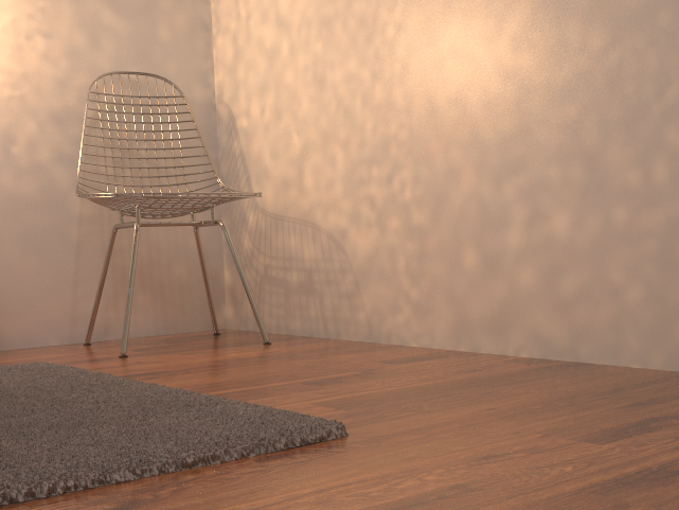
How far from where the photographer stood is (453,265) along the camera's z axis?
100 inches

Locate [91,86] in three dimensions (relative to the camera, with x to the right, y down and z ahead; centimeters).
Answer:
(-80, -54, 312)

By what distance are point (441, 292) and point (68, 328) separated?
51.5 inches

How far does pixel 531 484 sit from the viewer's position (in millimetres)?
1129

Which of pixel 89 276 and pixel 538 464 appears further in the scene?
pixel 89 276

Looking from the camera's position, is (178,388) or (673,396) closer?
(673,396)

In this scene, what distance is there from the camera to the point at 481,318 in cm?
247

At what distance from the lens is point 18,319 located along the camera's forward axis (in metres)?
3.02

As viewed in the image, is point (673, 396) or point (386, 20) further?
point (386, 20)

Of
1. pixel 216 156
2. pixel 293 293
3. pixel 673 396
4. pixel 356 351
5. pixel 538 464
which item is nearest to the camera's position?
pixel 538 464

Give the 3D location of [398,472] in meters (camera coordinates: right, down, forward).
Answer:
(0.08, 0.29, 1.21)

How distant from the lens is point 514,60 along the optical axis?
236cm

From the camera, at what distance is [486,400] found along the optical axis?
5.71ft

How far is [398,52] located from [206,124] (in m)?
1.01

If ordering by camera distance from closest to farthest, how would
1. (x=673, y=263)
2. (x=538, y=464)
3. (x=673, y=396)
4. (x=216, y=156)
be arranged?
(x=538, y=464) < (x=673, y=396) < (x=673, y=263) < (x=216, y=156)

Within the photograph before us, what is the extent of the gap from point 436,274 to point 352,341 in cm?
42

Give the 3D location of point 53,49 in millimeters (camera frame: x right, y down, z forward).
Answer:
(-924, -660, 3122)

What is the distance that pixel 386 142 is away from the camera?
2.75 meters

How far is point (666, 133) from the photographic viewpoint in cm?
203

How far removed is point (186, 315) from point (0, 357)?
2.53 feet

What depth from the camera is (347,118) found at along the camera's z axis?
9.47 ft

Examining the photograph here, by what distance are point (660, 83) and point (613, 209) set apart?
289 millimetres

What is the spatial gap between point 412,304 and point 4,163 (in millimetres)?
1376
